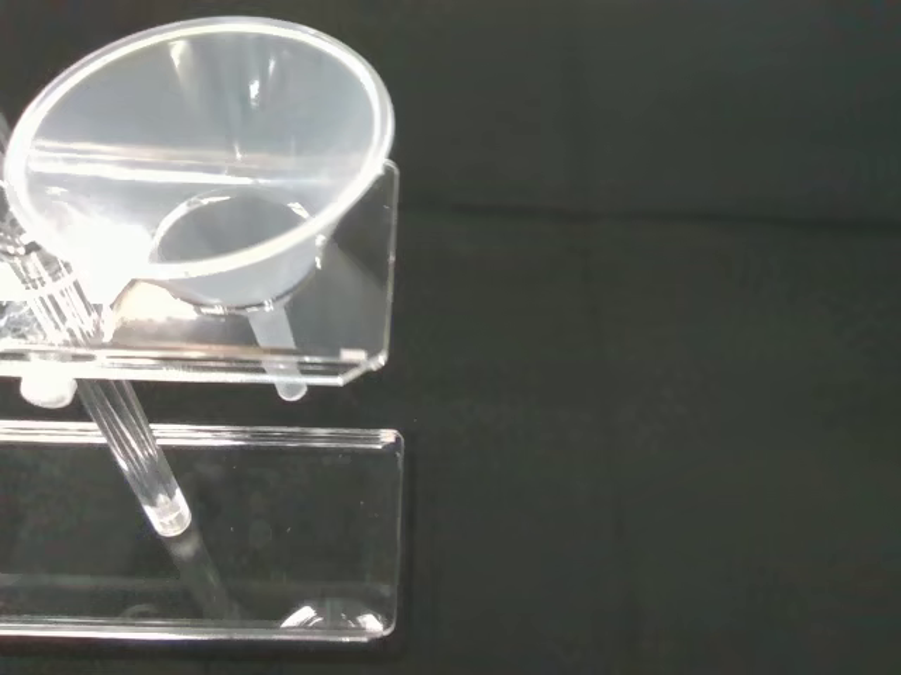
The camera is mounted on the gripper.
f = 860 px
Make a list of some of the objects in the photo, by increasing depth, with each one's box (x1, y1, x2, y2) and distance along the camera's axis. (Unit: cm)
clear acrylic rack: [0, 17, 404, 643], 23.4 cm
clear plastic funnel: [6, 17, 394, 308], 23.8 cm

